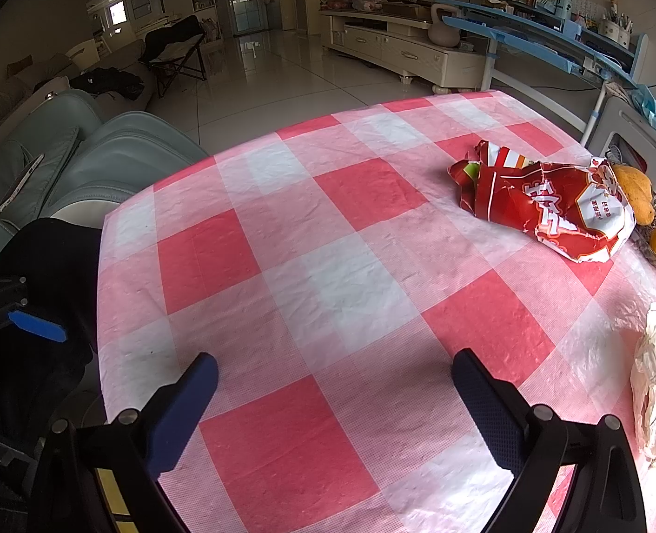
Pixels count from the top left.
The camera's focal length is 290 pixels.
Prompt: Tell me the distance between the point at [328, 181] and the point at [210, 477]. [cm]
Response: Around 17.9 cm.

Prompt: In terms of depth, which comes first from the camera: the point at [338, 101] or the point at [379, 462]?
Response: The point at [379, 462] is closer.

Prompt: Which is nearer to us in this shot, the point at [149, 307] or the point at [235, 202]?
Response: Should be the point at [149, 307].

